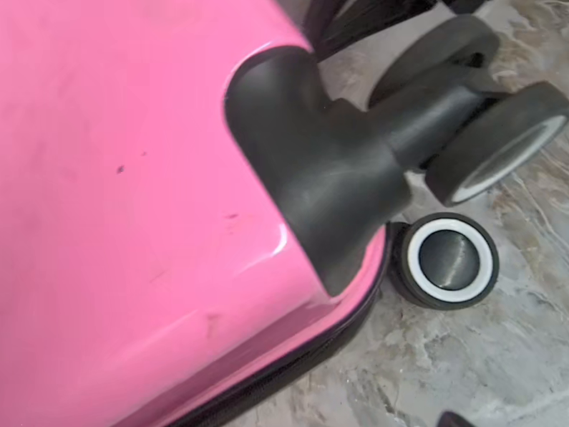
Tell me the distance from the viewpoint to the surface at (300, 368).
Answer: 24.3 cm
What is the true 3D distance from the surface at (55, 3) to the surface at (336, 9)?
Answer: 17.1 cm
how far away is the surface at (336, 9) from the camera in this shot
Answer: 29.4 cm
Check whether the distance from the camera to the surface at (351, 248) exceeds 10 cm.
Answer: Yes
